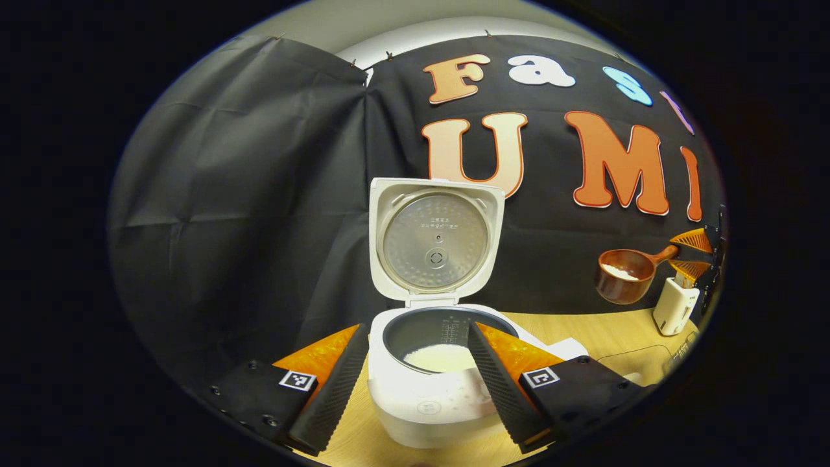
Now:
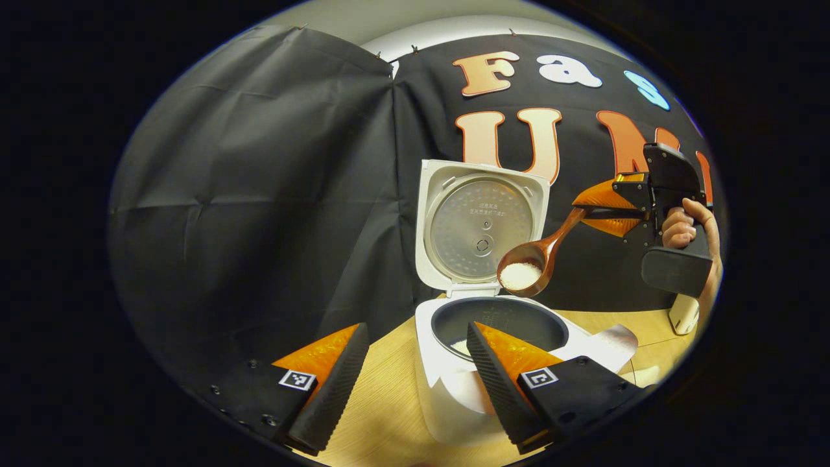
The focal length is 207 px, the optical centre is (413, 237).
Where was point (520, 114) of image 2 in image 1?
[485, 120]
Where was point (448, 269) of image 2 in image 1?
[404, 281]
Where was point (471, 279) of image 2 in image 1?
[428, 290]
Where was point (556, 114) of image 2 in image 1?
[522, 118]
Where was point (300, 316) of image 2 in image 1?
[280, 325]
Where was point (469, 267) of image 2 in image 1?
[424, 279]
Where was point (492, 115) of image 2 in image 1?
[457, 123]
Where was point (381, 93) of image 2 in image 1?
[353, 102]
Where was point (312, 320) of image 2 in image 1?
[291, 328]
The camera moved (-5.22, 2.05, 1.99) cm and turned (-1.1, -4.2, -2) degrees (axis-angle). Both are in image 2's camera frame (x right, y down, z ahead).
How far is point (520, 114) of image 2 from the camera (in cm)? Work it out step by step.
Same point in image 1: (485, 120)
Lens distortion: too large to triangulate
Estimated depth ≈ 43.4 cm
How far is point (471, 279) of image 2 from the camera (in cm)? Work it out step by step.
Same point in image 1: (428, 290)
Lens distortion: too large to triangulate
Estimated depth ≈ 35.7 cm
